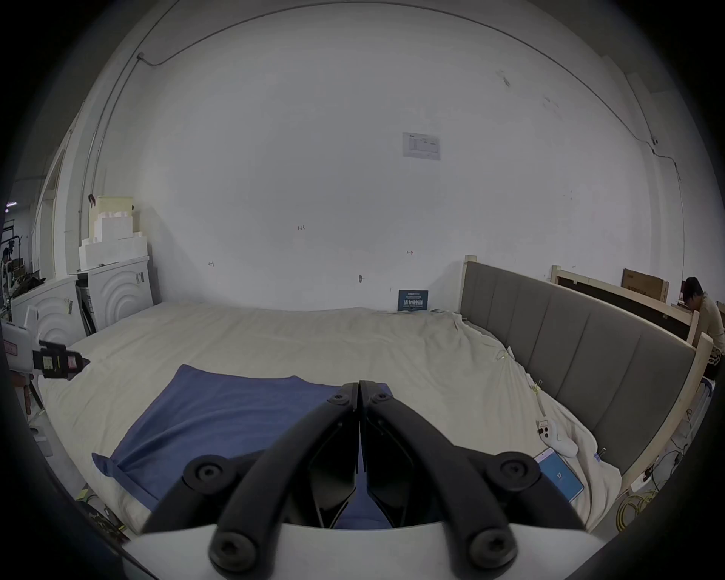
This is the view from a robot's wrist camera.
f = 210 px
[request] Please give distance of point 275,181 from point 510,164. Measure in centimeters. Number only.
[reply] 148.0
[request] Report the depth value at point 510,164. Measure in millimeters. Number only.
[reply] 1023
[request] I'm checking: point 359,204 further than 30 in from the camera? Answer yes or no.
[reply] yes
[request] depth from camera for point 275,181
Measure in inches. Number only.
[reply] 42.0
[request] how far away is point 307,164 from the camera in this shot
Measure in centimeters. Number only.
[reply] 104.8
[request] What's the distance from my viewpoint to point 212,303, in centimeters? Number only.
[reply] 122.9
